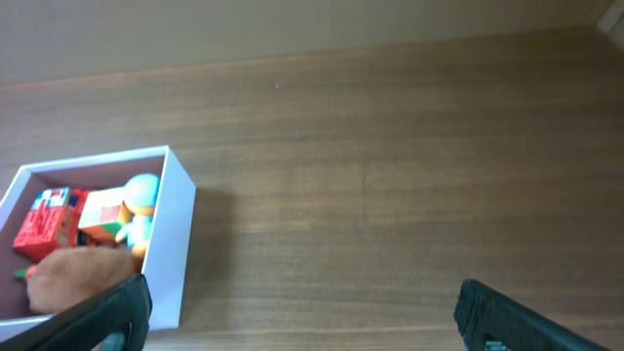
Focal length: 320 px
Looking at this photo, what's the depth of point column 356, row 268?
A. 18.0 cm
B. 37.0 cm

B. 37.0 cm

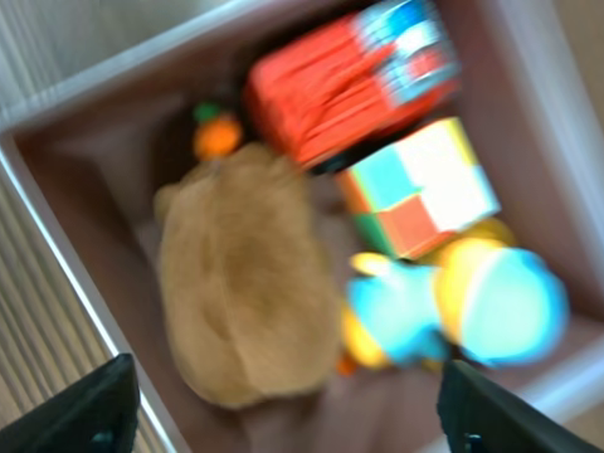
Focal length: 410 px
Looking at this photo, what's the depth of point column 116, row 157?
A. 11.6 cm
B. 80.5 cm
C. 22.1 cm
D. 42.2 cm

C. 22.1 cm

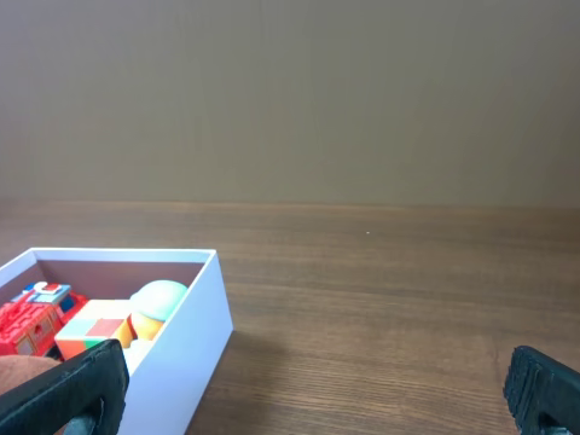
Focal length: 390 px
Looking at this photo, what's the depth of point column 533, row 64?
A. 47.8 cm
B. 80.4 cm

A. 47.8 cm

